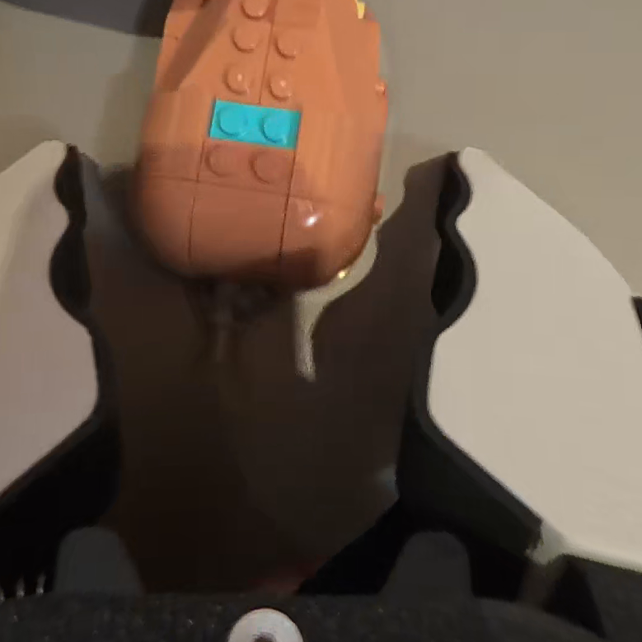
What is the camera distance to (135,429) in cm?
14.5

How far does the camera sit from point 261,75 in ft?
0.37

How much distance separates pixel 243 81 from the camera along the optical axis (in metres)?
0.11

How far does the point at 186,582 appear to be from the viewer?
0.479 ft

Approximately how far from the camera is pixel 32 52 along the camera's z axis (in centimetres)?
14.4

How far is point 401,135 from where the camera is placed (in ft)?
0.48
